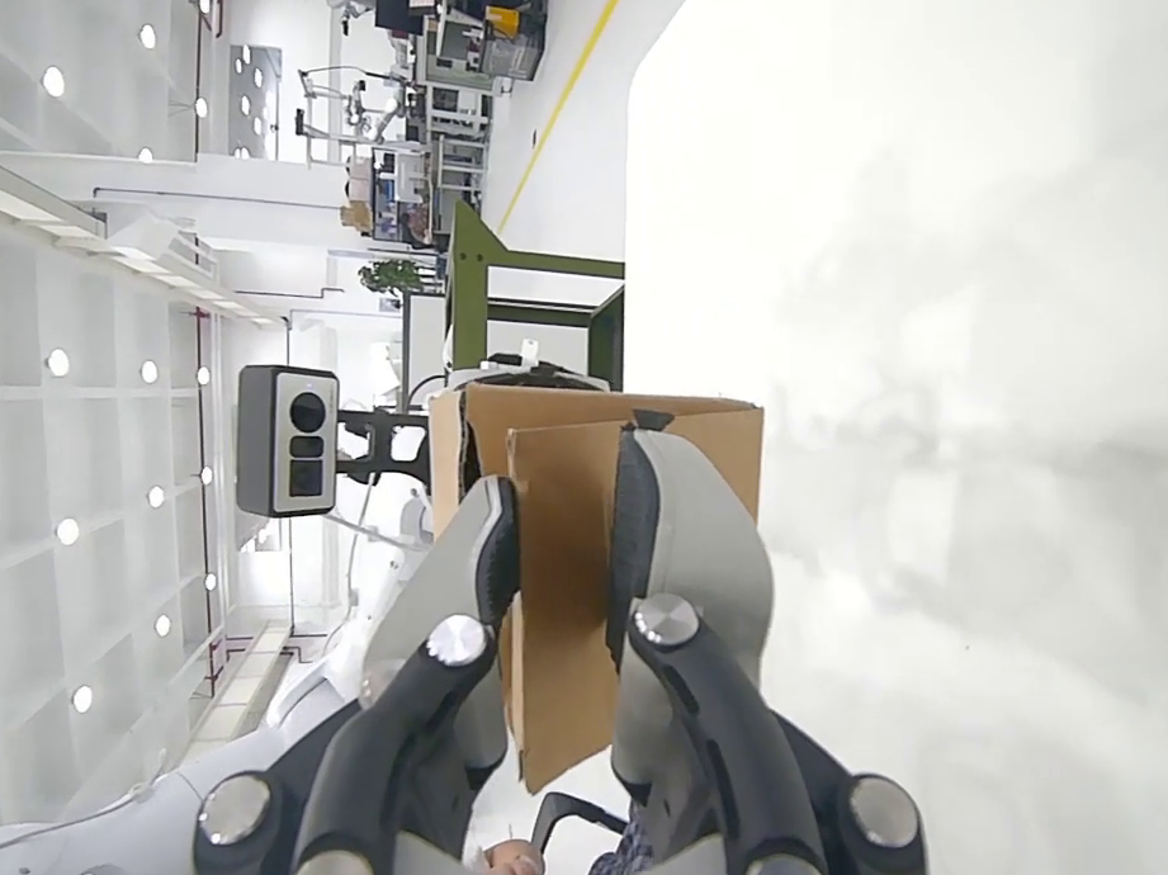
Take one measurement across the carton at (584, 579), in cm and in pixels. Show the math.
True span ≈ 8.9 cm
Edges: (571, 766), (598, 392)
Apparent span = √((598 - 571)² + (766 - 392)²) = 375 px
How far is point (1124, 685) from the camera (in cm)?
20.1
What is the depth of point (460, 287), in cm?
92.6
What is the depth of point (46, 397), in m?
4.308
